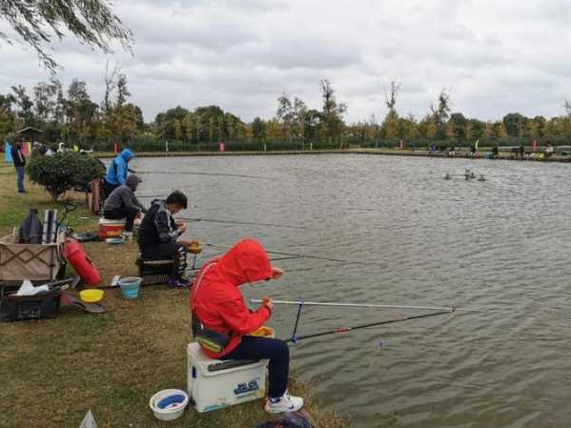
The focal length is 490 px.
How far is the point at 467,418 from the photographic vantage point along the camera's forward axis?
13.2 ft

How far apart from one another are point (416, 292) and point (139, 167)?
2814 centimetres

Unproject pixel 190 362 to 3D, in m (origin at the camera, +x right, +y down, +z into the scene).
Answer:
(-0.69, 1.08, 3.53)

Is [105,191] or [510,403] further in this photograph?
[105,191]

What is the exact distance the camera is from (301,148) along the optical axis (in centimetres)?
5963

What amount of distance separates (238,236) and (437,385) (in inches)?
254

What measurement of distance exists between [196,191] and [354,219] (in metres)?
8.20

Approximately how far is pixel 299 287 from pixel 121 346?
10.2 ft

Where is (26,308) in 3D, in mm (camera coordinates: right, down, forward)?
(-2599, 946, 4869)

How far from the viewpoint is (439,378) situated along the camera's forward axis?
4646mm

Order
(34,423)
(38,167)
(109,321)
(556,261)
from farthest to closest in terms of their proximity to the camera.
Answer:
(38,167) > (556,261) > (109,321) > (34,423)

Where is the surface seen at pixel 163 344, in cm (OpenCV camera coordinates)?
(-115, 123, 459)

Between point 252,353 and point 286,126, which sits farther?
point 286,126

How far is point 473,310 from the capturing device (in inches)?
249

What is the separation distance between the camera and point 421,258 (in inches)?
346

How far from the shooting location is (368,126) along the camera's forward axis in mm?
72199

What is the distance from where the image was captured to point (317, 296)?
672 cm

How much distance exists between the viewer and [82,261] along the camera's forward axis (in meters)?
5.77

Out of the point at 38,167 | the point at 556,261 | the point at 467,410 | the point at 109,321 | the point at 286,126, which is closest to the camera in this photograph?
the point at 467,410

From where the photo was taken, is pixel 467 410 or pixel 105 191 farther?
pixel 105 191

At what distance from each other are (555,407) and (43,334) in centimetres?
470

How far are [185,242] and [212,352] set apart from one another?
3286 mm

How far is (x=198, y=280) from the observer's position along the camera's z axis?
334 cm
